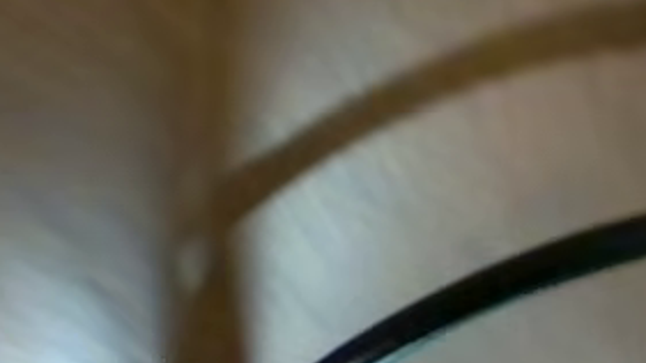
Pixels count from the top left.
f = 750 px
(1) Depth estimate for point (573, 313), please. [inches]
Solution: It's about 3.7 in away.
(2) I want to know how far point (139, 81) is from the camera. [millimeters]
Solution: It's roughly 63 mm from the lens.
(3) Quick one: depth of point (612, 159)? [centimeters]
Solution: It's about 7.7 cm away.
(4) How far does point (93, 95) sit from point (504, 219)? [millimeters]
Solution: Estimated: 44 mm.
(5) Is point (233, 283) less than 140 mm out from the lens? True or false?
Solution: True
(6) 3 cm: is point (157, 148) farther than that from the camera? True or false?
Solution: True
